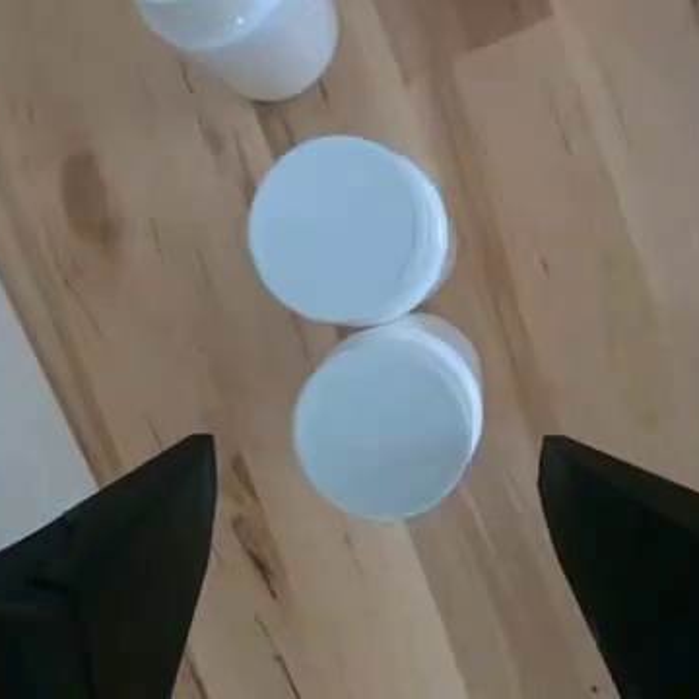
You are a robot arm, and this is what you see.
[request] Ranked by vertical place in the image, with rank 1 nearest the top edge, which of the white pill bottle near (x=263, y=41) or the white cap near (x=348, y=235) has the higher-numbered rank?
a. the white pill bottle b. the white cap
[reply] b
[request] Turn the image upside down: which of the white pill bottle near (x=263, y=41) or the white cap near (x=348, y=235) would now appear higher?
a. the white pill bottle b. the white cap
[reply] b
